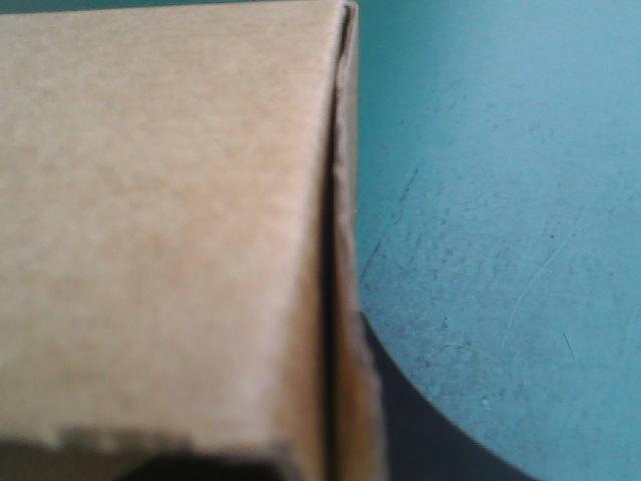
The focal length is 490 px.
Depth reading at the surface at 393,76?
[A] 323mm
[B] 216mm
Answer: [A] 323mm
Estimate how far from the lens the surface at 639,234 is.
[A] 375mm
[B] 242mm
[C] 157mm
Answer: [B] 242mm
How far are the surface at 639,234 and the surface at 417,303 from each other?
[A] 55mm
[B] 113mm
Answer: [B] 113mm
